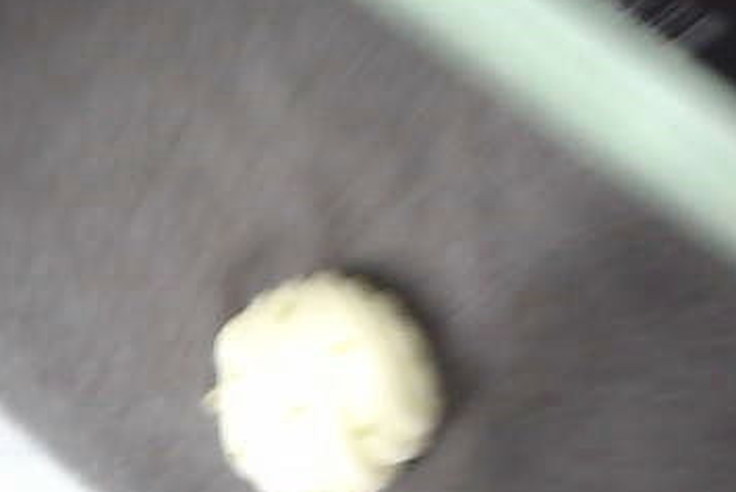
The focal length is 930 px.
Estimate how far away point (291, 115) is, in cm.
24.6
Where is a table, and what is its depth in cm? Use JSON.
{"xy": [34, 154], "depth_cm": 25.6}
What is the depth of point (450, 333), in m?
0.24
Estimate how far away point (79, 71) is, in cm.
25.4
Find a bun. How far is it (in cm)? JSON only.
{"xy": [322, 391], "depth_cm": 20.9}
